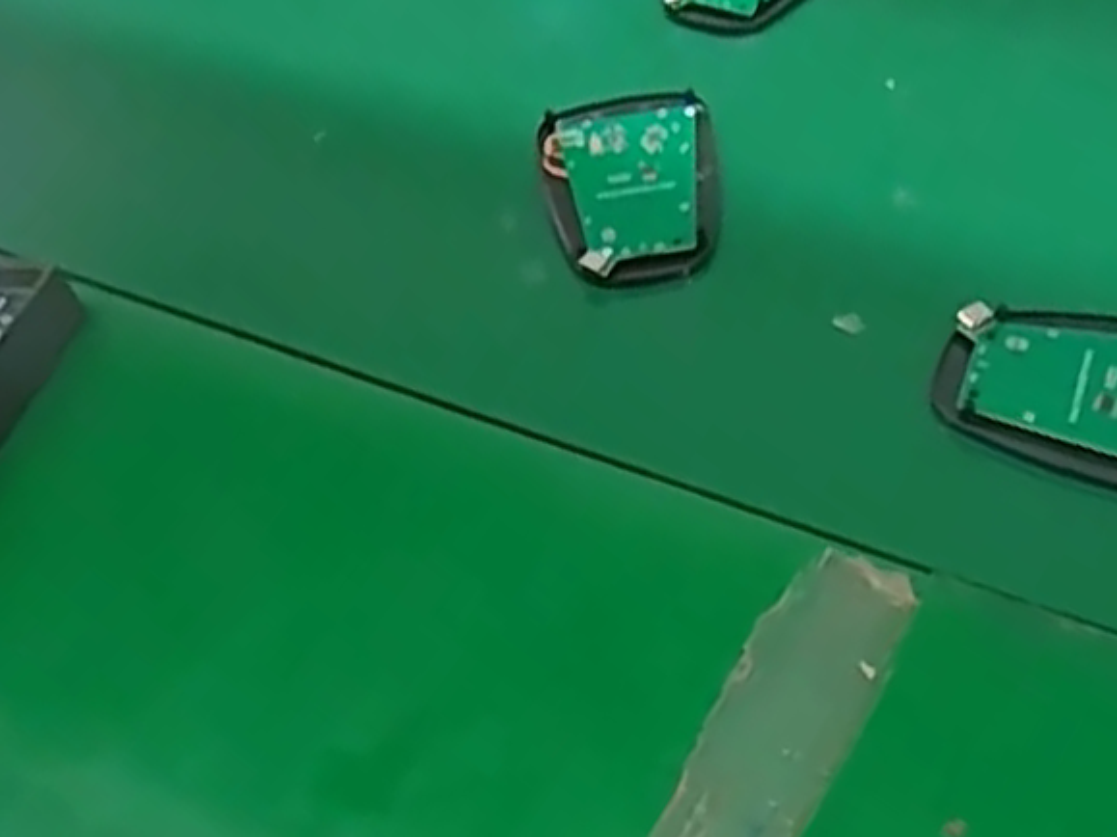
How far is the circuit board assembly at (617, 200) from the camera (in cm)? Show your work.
Edge pixels: (628, 96), (628, 286)
Physical size: about 6.9 cm
Apparent size = 286 - 96 = 190 px
Focal length: about 1270 px
Distance = focal length * physical size / apparent size = 1270 * 6.9 / 190 = 46.1 cm
